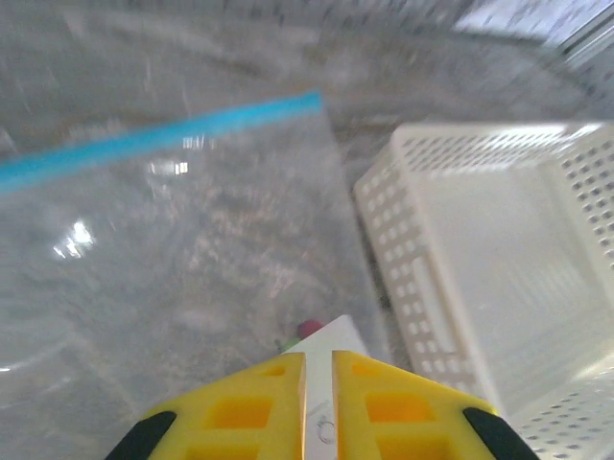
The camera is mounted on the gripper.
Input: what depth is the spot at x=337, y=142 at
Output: Approximately 35 centimetres
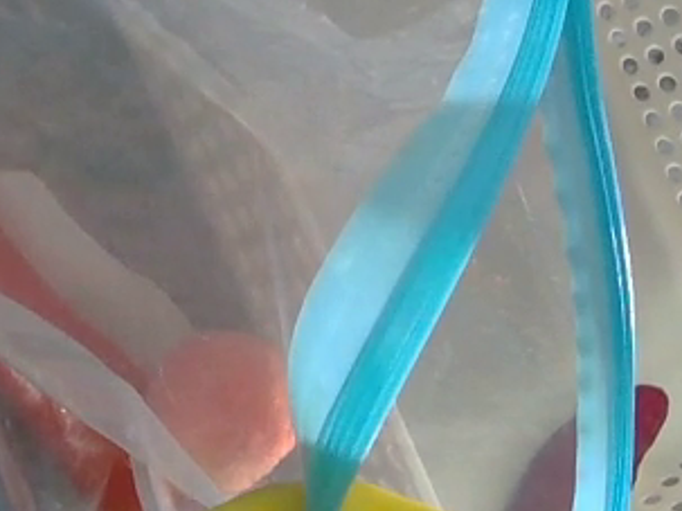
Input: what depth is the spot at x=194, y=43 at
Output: Approximately 33 centimetres
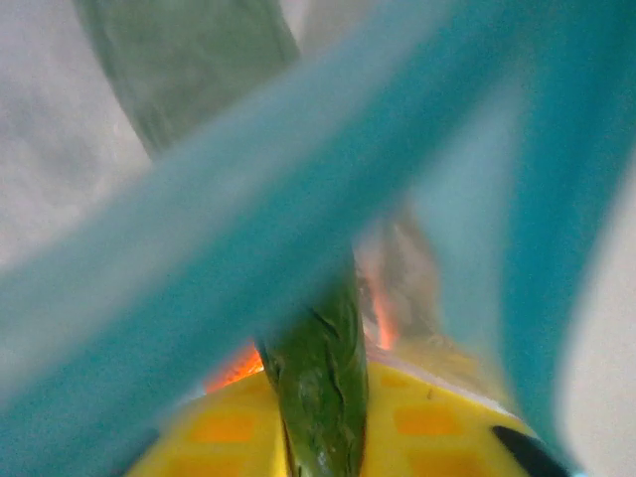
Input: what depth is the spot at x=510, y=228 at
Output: Approximately 17 centimetres
